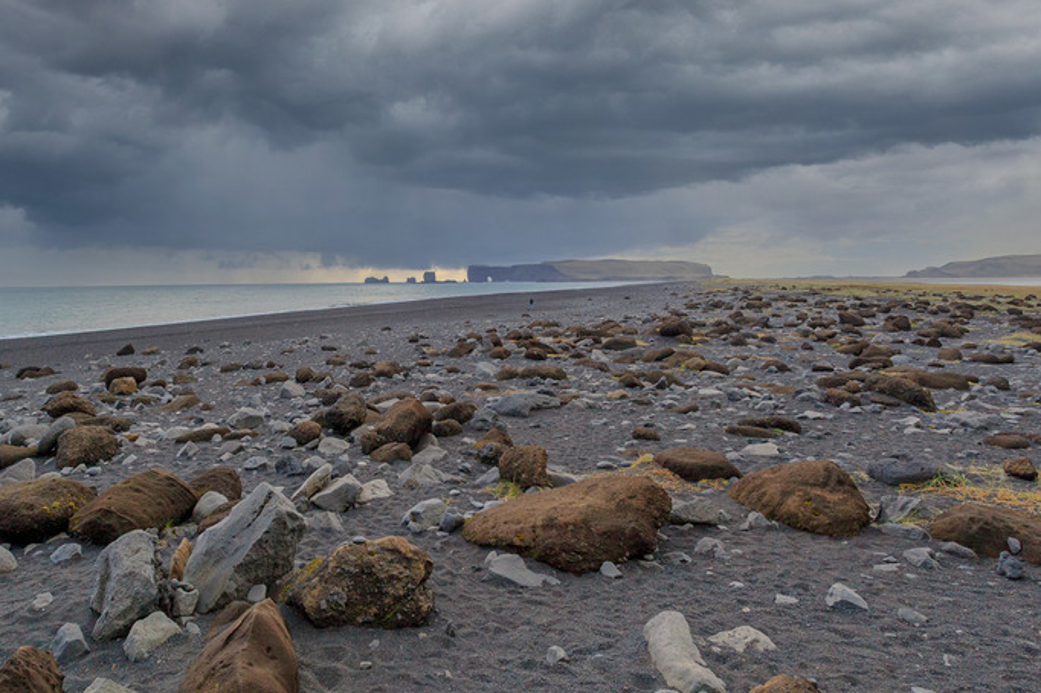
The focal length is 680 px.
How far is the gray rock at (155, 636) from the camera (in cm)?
399.0
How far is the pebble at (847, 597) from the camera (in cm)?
437.5
